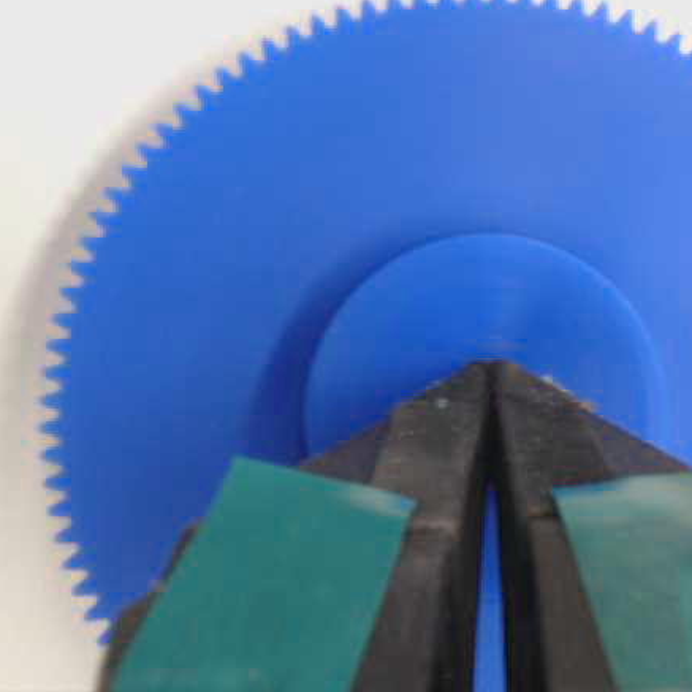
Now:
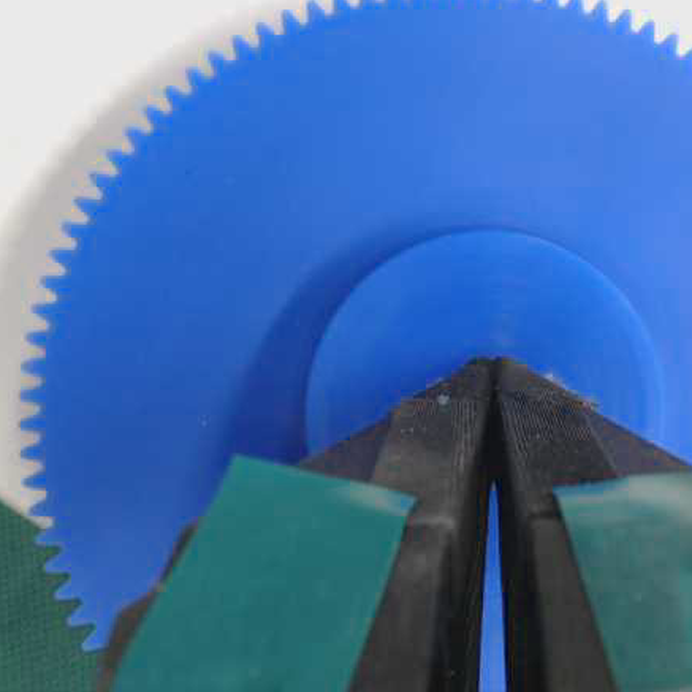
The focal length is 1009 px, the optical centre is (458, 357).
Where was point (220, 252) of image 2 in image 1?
hidden
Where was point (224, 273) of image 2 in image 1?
hidden
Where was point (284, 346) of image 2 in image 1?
hidden
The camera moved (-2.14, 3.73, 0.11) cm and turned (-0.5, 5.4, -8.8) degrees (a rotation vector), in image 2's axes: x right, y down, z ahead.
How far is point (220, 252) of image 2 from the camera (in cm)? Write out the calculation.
Match in image 1: hidden, so can't triangulate
Depth ~ 15.2 cm
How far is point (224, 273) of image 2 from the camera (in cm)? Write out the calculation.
Match in image 1: hidden, so can't triangulate
Depth ~ 15.2 cm
